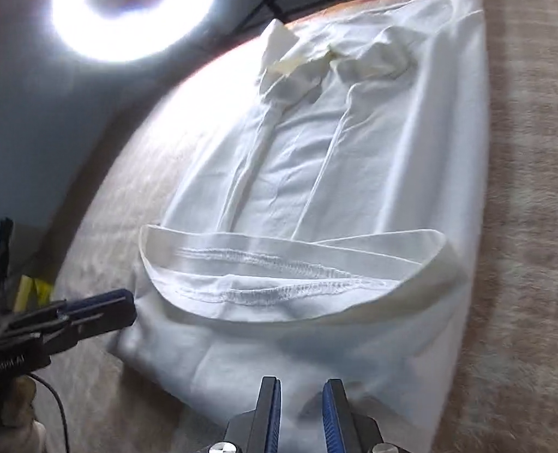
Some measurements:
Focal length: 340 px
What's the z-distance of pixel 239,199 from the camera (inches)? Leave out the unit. 9.0
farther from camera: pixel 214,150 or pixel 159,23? pixel 159,23
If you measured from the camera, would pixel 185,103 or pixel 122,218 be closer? pixel 122,218
